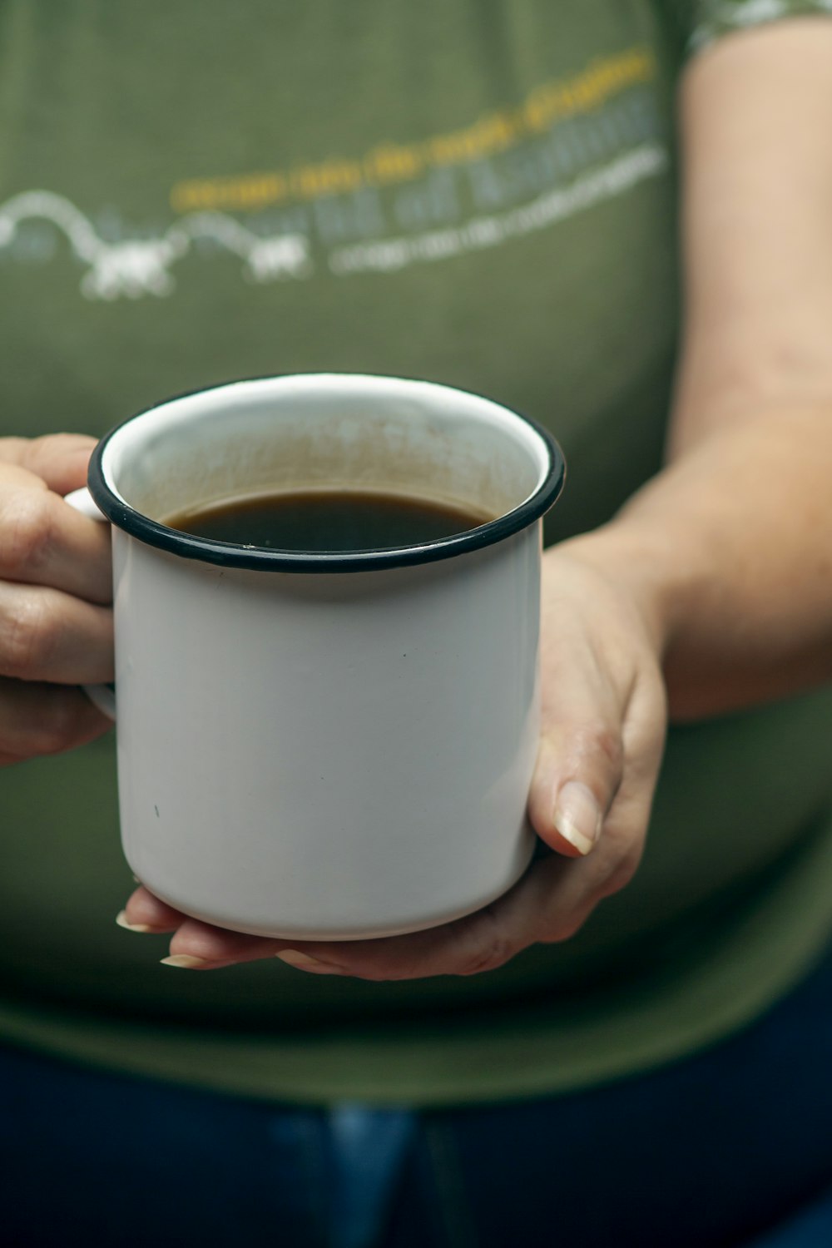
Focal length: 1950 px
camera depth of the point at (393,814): 36 cm
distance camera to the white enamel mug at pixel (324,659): 35 cm
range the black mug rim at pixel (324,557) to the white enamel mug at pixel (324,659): 2 cm
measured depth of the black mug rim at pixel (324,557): 34 cm
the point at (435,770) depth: 36 cm
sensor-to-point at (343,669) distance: 35 cm
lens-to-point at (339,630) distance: 35 cm
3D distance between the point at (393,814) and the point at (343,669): 3 cm
